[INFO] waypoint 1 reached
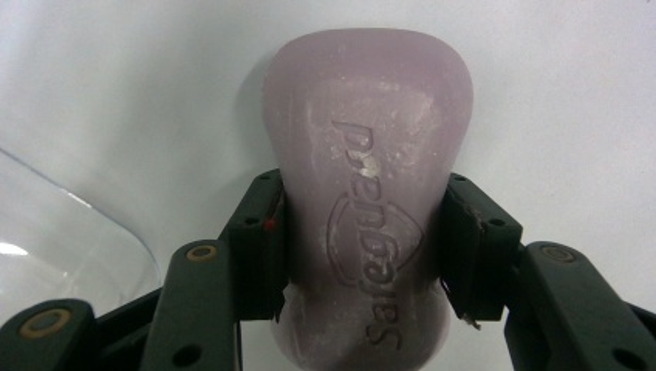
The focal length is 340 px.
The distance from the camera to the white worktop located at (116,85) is 4.0 inches.
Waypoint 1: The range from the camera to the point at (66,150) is 4.2 inches.
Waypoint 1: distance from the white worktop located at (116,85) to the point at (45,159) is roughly 1.4 inches
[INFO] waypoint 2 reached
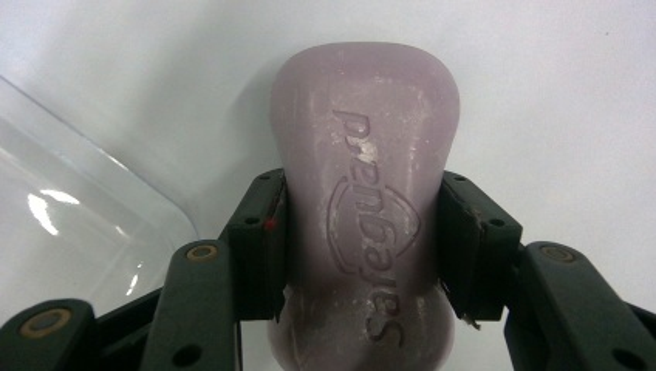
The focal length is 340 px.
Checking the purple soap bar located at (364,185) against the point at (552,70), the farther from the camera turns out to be the point at (552,70).
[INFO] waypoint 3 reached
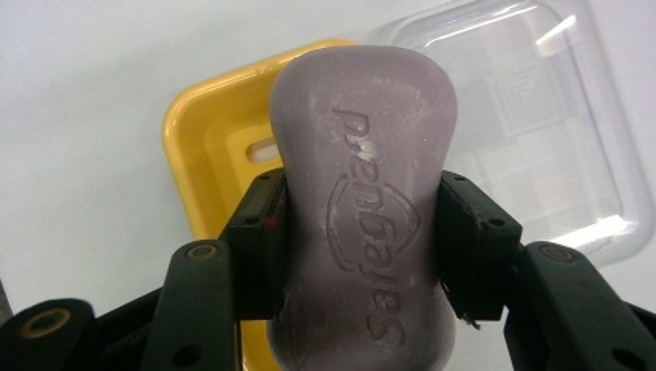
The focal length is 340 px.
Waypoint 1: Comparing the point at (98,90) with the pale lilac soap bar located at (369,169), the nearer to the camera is the pale lilac soap bar located at (369,169).
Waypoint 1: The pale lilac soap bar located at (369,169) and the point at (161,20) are 3.0 inches apart.
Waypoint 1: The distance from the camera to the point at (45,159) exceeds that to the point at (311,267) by 1.1 inches.
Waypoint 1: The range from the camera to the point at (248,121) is 4.1 inches.
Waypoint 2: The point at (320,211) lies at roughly 3.0 inches from the camera.
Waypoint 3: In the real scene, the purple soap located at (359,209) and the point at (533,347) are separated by 1.7 inches, point to point.
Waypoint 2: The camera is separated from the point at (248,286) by 2.8 inches.
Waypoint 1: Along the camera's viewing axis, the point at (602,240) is 4.6 inches out.
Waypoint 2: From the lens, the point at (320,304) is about 3.0 inches away.
